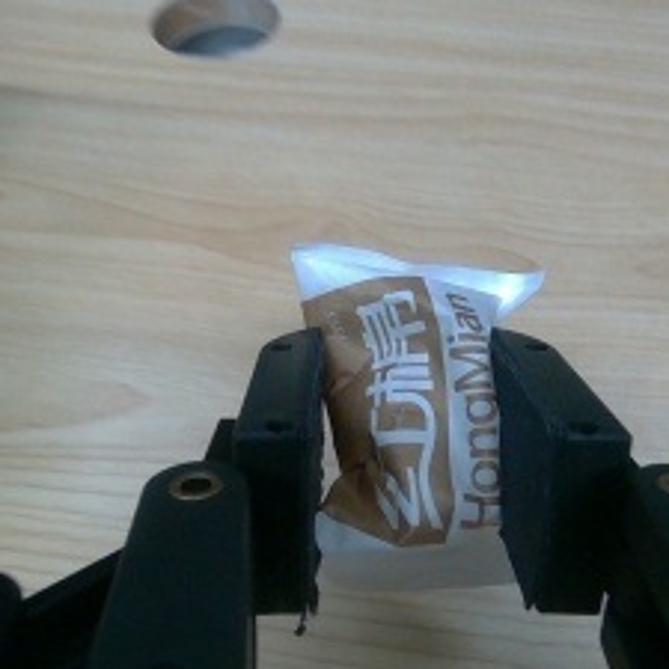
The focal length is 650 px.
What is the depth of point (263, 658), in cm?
12.8
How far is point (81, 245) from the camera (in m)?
0.188
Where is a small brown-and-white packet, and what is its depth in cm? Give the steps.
Position in the image: (405, 316)
Endpoints: (382, 587), (418, 265)
Size in the image = √((418 − 382)² + (587 − 265)²) = 324 px
Actual size ≈ 4.7 cm
Distance = focal length × actual size / size in the image = 650 × 4.7 / 324 = 9.4 cm
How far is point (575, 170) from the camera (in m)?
0.201
